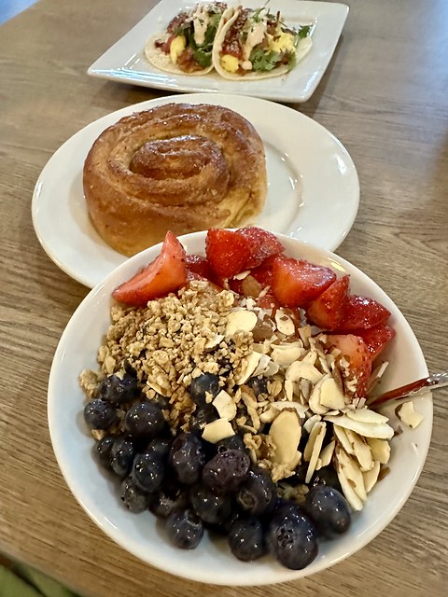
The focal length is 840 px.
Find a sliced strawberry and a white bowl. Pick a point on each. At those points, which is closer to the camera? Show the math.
Sliced strawberry: pixel (156, 275), depth ≈ 39.9 cm
White bowl: pixel (213, 551), depth ≈ 34.3 cm
Compare the depths: 34.3 < 39.9
Answer: white bowl
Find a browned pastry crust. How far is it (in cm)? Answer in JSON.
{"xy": [173, 174], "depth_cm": 53.4}
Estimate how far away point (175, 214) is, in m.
0.512
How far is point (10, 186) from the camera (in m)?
0.585
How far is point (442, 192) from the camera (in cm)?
55.3
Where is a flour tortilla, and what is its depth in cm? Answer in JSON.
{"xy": [251, 75], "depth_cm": 65.7}
